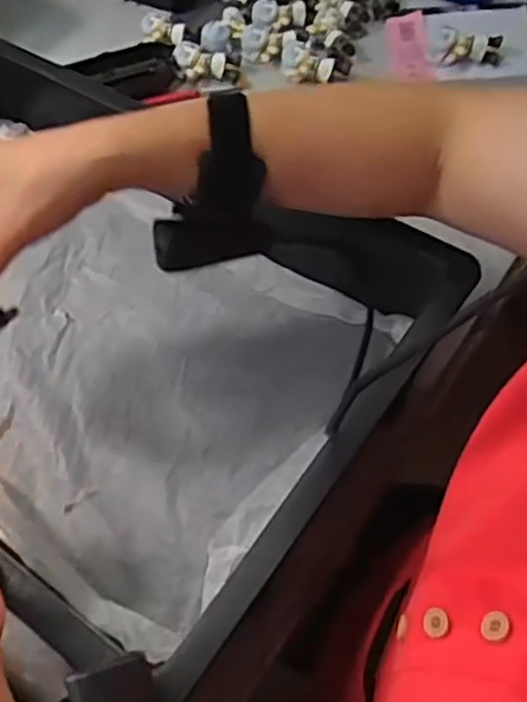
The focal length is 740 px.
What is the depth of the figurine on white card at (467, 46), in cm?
64.1
